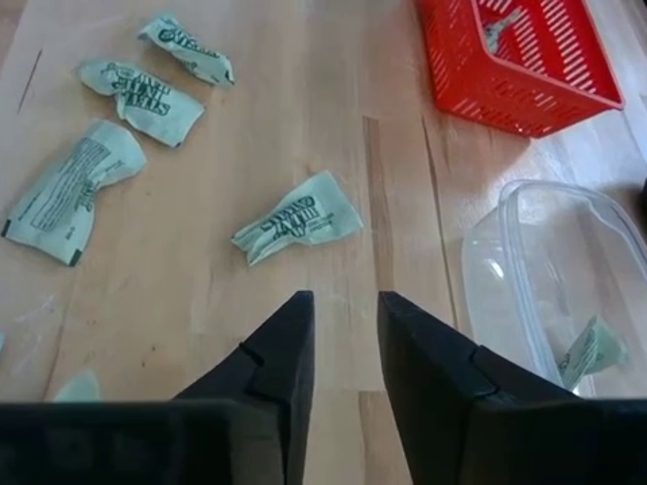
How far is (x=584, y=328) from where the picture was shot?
26.2cm

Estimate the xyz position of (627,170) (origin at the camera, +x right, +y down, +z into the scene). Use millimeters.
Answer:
(244, -58, 356)

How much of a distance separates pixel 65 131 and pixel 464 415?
19.2 cm

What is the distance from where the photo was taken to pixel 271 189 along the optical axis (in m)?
0.214

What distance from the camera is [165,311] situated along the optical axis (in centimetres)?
17.1

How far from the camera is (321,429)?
0.177 metres

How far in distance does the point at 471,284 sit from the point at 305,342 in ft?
0.592

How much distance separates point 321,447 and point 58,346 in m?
0.105

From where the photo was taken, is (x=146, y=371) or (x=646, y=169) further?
(x=646, y=169)

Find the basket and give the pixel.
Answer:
(519, 55)

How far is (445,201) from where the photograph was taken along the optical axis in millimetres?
259

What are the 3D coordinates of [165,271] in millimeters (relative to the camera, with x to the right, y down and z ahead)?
(-64, 12, 177)

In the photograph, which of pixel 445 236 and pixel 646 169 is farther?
pixel 646 169

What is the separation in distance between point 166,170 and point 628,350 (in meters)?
0.284

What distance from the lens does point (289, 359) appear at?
71mm

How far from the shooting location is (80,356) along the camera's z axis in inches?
6.03

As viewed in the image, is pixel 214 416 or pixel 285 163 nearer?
pixel 214 416

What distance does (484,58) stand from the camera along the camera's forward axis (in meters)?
0.240
